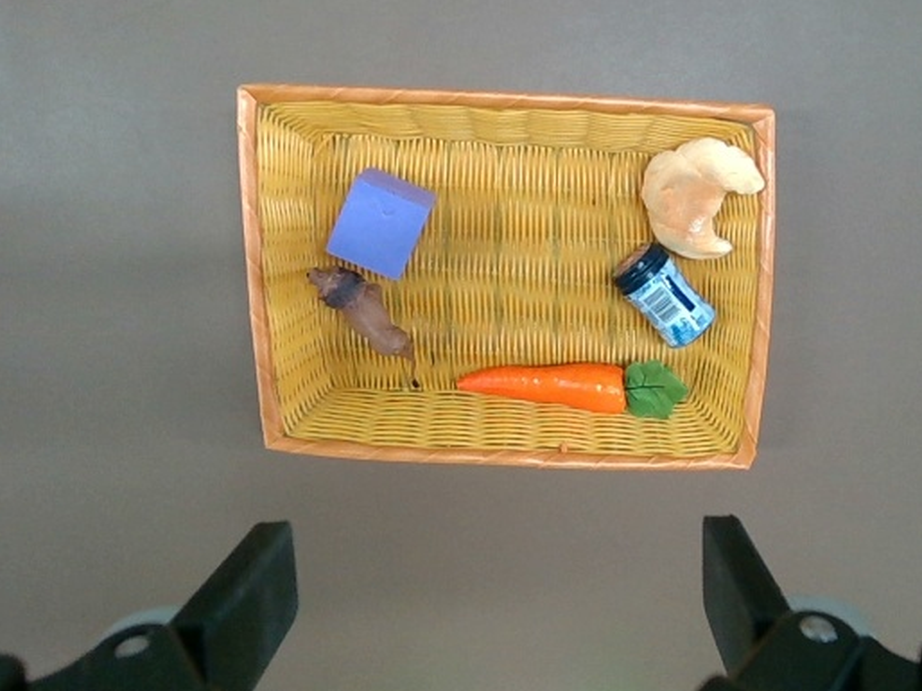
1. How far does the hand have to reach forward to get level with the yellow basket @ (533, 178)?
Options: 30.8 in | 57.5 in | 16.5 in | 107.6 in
16.5 in
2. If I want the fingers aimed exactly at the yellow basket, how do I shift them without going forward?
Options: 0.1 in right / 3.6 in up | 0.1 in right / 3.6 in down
0.1 in right / 3.6 in up
